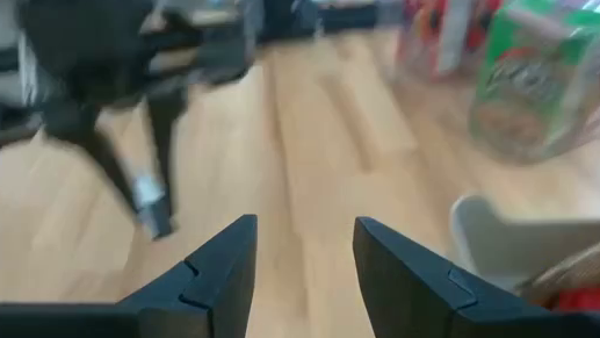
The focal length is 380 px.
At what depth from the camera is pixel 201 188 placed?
0.356 metres

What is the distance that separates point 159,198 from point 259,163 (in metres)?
0.139

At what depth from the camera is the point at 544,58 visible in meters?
0.303

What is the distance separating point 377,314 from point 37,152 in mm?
459

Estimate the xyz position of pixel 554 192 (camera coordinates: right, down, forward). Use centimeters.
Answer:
(21.5, 2.0, 33.1)

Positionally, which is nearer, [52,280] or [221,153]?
[52,280]

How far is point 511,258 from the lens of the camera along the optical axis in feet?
0.830

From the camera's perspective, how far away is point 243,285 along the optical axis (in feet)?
0.268

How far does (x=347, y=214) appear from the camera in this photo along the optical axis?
32.4 cm

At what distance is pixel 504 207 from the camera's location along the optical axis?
32.0cm

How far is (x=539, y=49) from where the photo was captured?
12.00 inches

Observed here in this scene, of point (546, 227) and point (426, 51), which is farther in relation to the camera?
point (426, 51)

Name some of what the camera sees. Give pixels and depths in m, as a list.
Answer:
- bottle [151, 200]: 0.252 m

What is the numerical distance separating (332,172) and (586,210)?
20.7 cm

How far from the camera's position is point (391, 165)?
14.44 inches

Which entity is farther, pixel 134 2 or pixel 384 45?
pixel 384 45

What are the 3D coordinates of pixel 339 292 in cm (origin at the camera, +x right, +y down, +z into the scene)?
(2.7, 8.7, 26.9)

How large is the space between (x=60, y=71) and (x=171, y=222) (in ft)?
0.380
